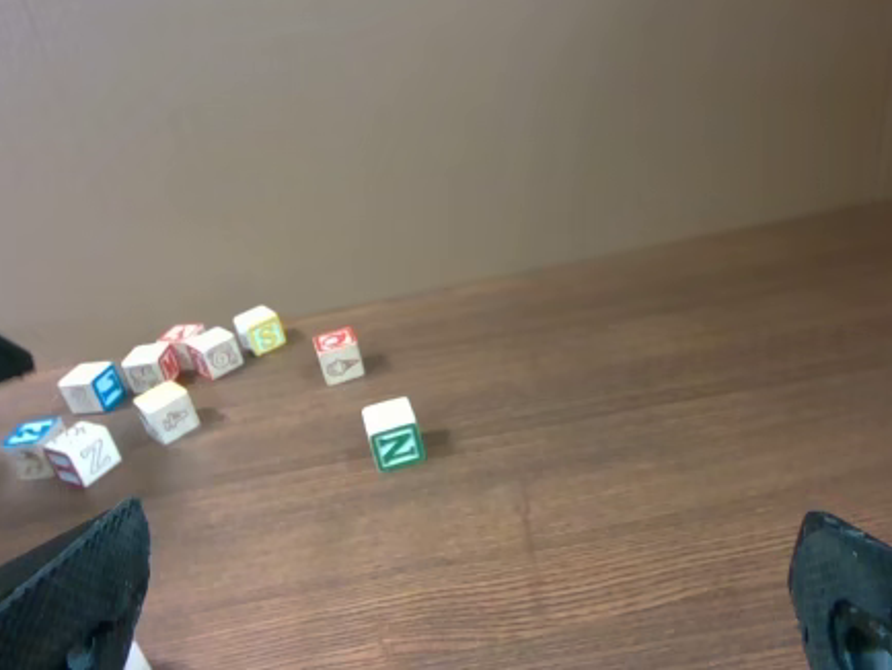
Should the TCP slide left or right to align with the animal cube near <81, 453>? Tell me briefly.
Left, as far as I can tell.

Forward distance along the tool axis, fingertips to the animal cube near <81, 453>? Roughly is fine. Answer in a sentence.
That'd be 0.28 m.

